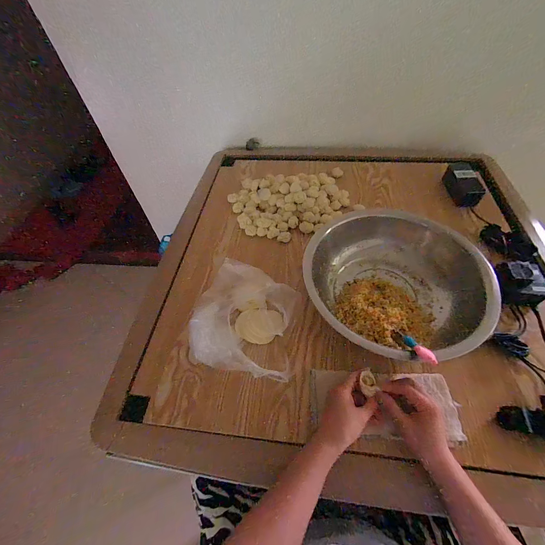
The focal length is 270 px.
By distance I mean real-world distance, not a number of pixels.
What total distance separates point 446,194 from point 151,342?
0.829 m

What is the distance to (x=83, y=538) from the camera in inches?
15.58

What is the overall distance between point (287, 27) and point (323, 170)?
1.498 ft

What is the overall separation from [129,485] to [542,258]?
97.4 cm

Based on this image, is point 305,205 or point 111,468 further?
point 305,205

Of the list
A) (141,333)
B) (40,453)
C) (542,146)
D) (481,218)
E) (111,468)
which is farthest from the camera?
(542,146)

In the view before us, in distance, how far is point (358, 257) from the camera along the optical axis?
0.630 m

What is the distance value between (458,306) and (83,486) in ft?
2.234

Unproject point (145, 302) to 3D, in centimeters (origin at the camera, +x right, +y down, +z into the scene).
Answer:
(-29.5, 7.0, 63.6)

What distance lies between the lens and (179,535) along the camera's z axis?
50.1 centimetres

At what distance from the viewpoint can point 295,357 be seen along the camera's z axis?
1.677 ft

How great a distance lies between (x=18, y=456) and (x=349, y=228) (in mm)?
645

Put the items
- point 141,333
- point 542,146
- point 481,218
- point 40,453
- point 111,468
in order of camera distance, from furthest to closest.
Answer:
point 542,146
point 481,218
point 141,333
point 111,468
point 40,453

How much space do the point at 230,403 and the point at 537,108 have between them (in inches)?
62.56

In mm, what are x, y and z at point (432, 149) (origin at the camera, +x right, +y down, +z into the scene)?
(677, -518, 1152)

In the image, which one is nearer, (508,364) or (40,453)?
(40,453)

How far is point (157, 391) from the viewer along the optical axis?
0.493m

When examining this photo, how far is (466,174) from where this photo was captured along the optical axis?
2.405 feet

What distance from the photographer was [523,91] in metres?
1.115

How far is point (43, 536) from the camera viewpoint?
348mm

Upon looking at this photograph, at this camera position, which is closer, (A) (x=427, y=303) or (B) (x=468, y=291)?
(B) (x=468, y=291)

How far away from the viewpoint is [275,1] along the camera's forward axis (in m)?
0.797

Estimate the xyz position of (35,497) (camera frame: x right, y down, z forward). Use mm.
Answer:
(-299, 284, 344)
